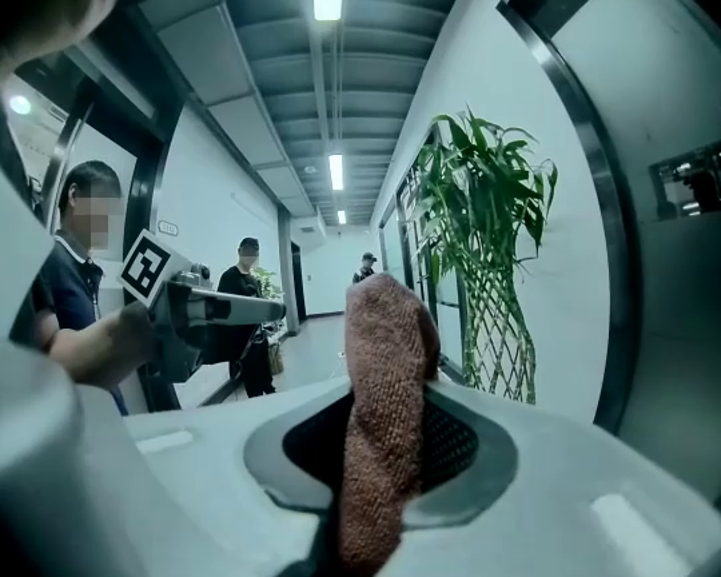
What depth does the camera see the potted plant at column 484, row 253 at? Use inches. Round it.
25 in
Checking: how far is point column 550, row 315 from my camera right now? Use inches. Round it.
27 in
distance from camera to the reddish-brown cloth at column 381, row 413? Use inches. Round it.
3 in
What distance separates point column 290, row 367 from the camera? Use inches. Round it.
113 in
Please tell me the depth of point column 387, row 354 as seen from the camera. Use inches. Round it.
3 in
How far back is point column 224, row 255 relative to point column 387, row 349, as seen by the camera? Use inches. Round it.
95 in
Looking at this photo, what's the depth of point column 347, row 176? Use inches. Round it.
148 in
